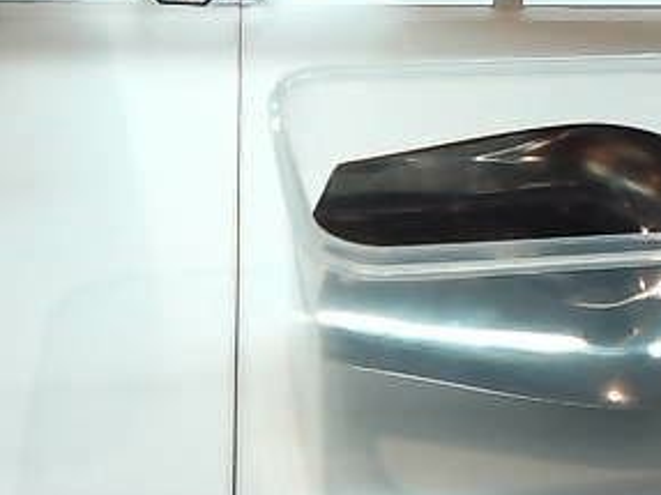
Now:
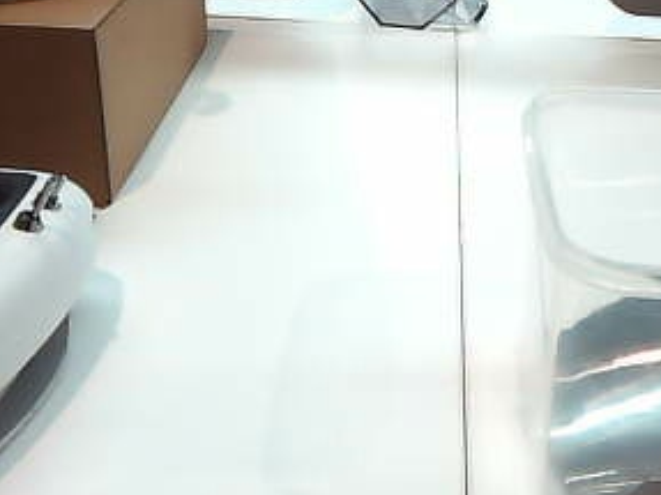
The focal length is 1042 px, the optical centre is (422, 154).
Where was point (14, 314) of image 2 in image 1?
out of view
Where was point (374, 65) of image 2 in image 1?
[153, 44]
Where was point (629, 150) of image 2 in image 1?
[387, 116]
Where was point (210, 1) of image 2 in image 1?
out of view
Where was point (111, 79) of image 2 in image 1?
out of view
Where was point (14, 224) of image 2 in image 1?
out of view
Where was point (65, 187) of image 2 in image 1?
out of view
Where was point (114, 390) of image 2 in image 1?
out of view
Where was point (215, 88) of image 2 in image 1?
out of view
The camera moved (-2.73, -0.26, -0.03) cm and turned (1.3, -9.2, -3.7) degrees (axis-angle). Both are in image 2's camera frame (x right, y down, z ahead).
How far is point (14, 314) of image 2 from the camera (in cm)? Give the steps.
Same point in image 1: out of view, so can't triangulate
Depth by eye ≈ 34.1 cm
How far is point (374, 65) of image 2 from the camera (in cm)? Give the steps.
Same point in image 1: (153, 44)
Lens distortion: small
Corrected for the turn = (153, 44) rotated by (-1.3, 9.2, 3.7) degrees = (333, 59)
Disparity in x = 333 - 374 = -41 px
Pixels from centre = 333 - 422 = -89 px
Depth = (focal length · move right - pixels from centre · move ahead) / disparity = (1042 · (-2.73) - (-89) · (-0.03)) / (-41) = (-2844.66 - 2.67) / (-41) = -2847.33 / (-41) = 69.4 cm
